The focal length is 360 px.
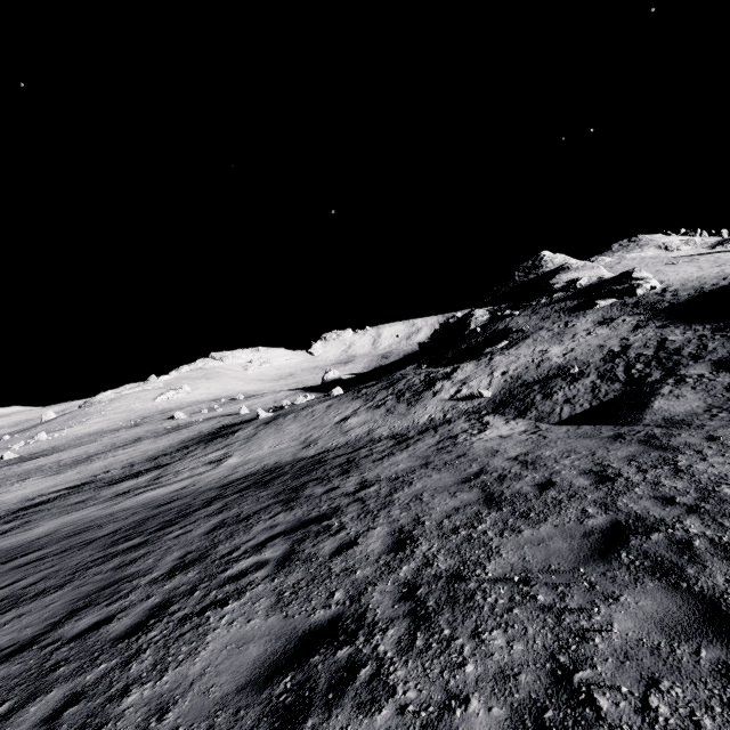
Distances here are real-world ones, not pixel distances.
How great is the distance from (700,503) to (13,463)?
226 feet

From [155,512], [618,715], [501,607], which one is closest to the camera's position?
[618,715]

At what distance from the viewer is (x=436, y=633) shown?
3904 mm

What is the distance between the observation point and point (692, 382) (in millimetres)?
13047

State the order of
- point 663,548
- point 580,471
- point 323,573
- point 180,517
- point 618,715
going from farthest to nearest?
point 180,517, point 580,471, point 323,573, point 663,548, point 618,715

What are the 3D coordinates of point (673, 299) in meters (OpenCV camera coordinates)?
(25.33, -5.39, 29.97)

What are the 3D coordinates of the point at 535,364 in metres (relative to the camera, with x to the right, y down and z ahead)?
(10.90, -0.04, 23.33)

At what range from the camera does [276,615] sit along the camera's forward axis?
4.93 meters

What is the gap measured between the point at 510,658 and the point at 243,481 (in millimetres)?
14056

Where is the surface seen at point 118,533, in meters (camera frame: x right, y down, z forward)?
(-8.00, 5.45, 11.83)

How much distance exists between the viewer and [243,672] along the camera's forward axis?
400 centimetres

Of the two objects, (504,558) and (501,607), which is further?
(504,558)

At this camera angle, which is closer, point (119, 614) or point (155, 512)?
point (119, 614)

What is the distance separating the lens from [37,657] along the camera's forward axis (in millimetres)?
5355

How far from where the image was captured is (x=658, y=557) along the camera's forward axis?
4246 millimetres

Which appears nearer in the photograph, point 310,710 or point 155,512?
point 310,710

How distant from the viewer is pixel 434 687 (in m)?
3.25

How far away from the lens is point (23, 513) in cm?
2012

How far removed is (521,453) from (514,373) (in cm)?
1428

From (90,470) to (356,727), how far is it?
125 ft

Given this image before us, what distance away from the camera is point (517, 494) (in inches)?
282

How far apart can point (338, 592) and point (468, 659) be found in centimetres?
221

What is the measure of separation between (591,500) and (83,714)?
288 inches
